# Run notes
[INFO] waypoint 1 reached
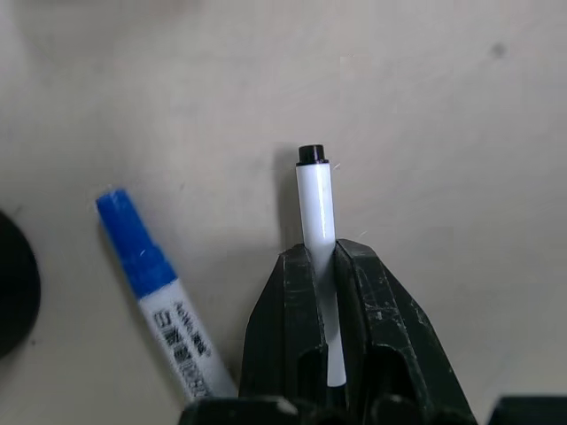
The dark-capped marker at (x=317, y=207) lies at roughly 9 centimeters from the camera.
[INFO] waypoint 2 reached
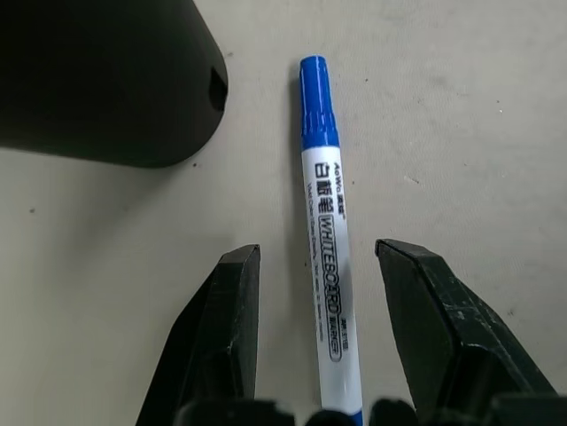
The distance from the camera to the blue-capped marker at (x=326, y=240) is 12 centimeters.
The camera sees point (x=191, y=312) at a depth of 7 centimeters.
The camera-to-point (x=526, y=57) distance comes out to 13 centimeters.
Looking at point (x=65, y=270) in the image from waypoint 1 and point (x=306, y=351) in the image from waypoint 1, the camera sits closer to point (x=306, y=351) in the image from waypoint 1.
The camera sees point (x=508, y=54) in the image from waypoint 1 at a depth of 11 centimeters.
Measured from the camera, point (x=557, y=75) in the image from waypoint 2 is 12 centimeters away.
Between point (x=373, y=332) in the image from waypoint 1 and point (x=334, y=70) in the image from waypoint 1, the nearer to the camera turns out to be point (x=373, y=332) in the image from waypoint 1.
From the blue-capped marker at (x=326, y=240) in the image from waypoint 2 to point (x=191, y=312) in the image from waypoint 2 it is 6 centimeters.
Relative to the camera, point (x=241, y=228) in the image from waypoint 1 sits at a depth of 11 centimeters.
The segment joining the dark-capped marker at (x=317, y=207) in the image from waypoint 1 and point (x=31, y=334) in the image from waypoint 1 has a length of 10 centimeters.
